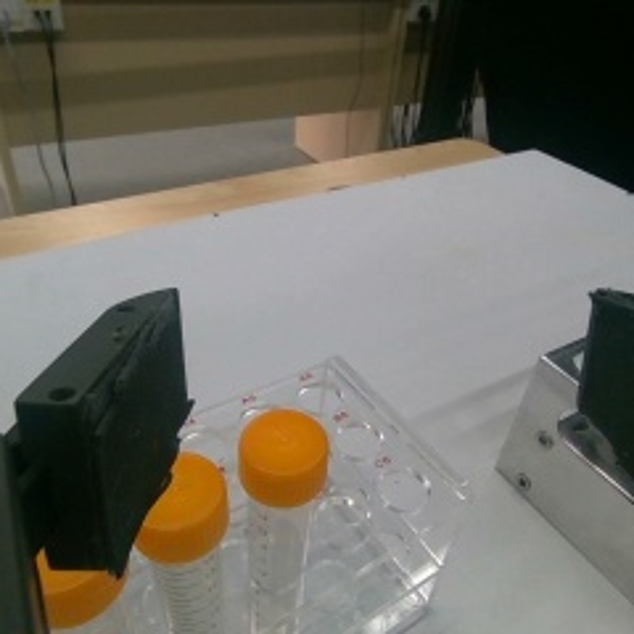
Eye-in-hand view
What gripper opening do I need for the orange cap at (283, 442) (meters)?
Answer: 0.019 meters wide.
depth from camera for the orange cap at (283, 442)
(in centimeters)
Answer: It's roughly 13.0 centimeters from the lens.
